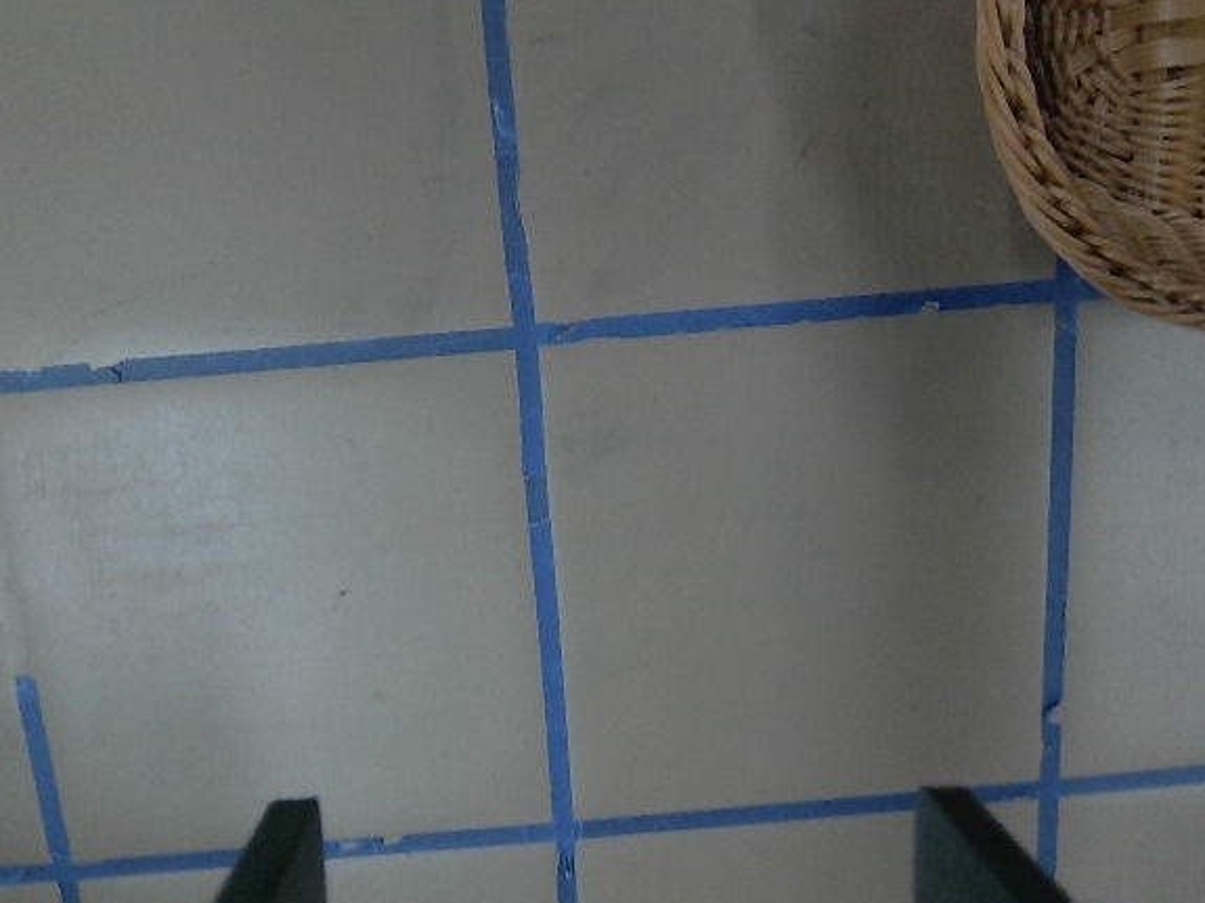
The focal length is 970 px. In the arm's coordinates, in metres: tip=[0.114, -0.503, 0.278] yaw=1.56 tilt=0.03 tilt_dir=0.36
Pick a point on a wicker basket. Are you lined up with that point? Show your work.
Wicker basket: at (1092, 47)
Where the gripper would land: (561, 504)
Gap right in the image ≈ 0.216 m
Gap up in the image ≈ 0.187 m
Image right, in the arm's axes = (cos(yaw), sin(yaw)) = (cos(1.56), sin(1.56)) = (0.011, 1.000)
Image up, in the arm's axes = (-sin(yaw), cos(yaw)) = (-1.000, 0.011)
Move = gap right × image right + gap up × image up = 0.216 × (0.011, 1.000) + 0.187 × (-1.000, 0.011) = (-0.185, 0.218) m
Goal = tip + move = (0.114, -0.503) + (-0.185, 0.218) = (-0.071, -0.285) m
Distance to move = √((-0.185)² + 0.218²) = 0.286 m
Lined up (within 0.02 m)? 0.286 ≥ 0.02, so no
